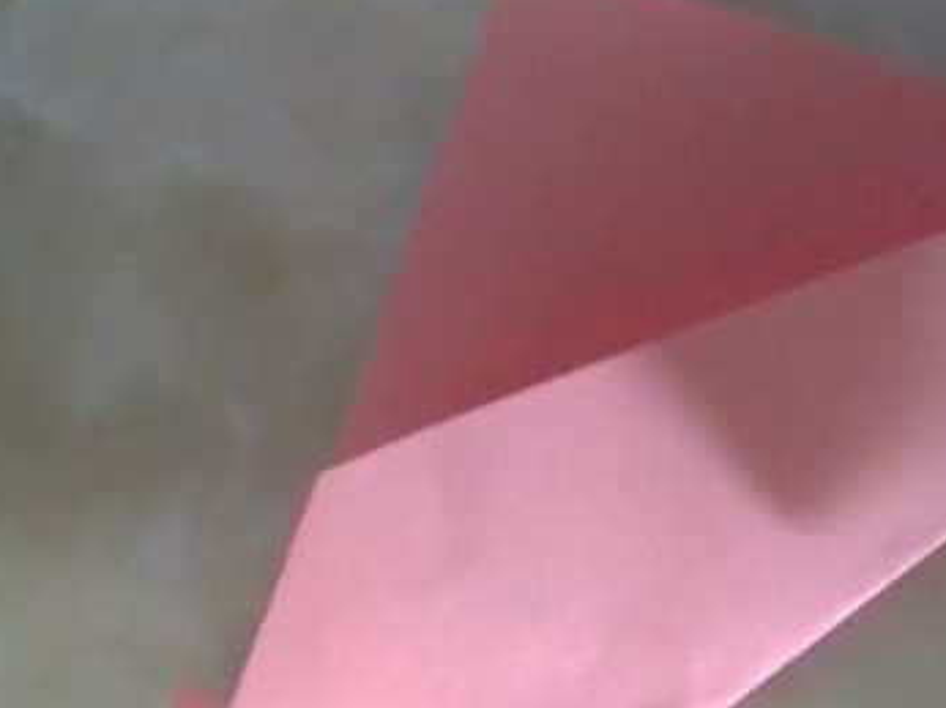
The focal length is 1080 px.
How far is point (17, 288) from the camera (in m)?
0.163
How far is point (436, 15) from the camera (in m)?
0.134
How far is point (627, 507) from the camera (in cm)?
10.6
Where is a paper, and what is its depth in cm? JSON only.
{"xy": [597, 504], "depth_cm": 10.6}
